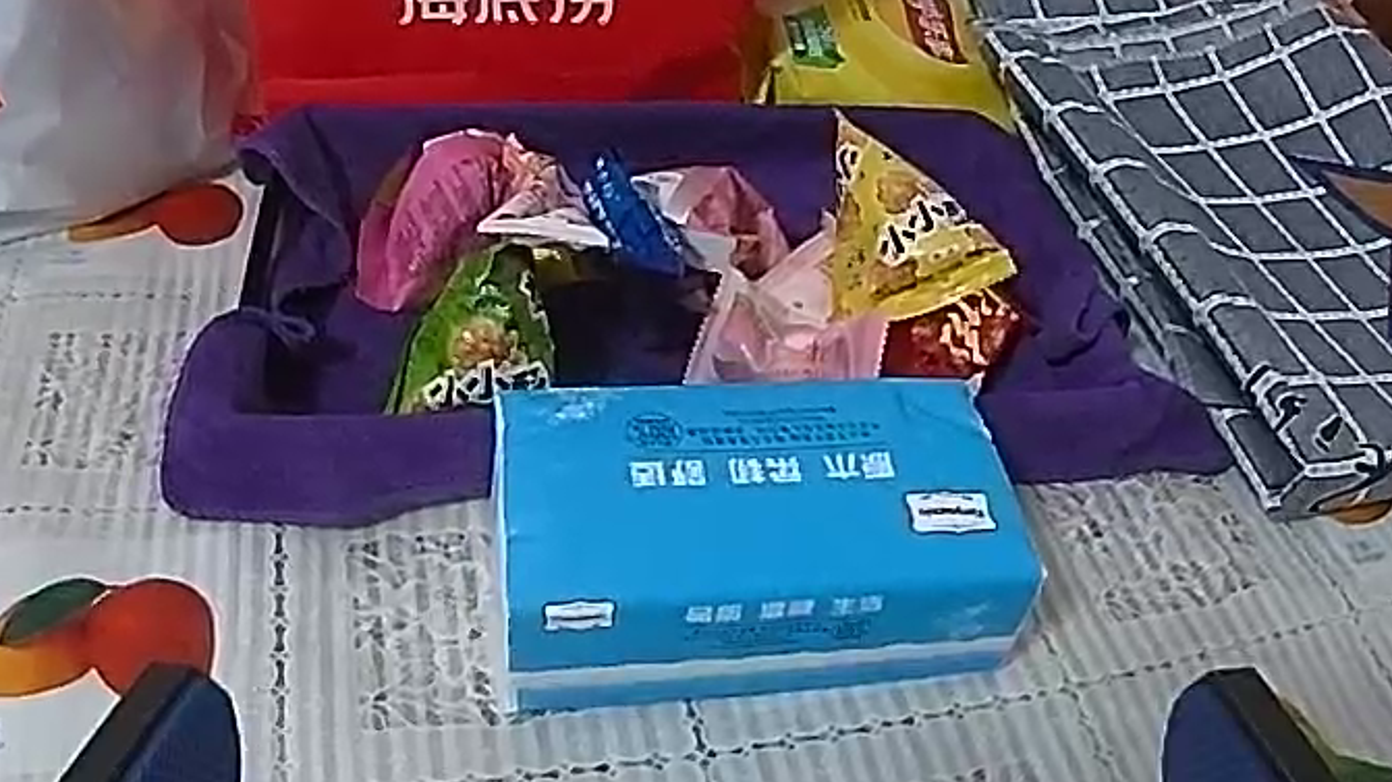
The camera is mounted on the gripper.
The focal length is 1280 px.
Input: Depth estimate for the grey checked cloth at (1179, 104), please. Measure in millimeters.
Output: 635 mm or so.
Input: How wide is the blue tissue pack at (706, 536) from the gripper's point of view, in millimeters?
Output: I'd estimate 94 mm.
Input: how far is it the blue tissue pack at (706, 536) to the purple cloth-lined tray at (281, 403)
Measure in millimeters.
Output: It's about 174 mm.
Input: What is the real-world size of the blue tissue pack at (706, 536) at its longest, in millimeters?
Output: I'd say 153 mm.
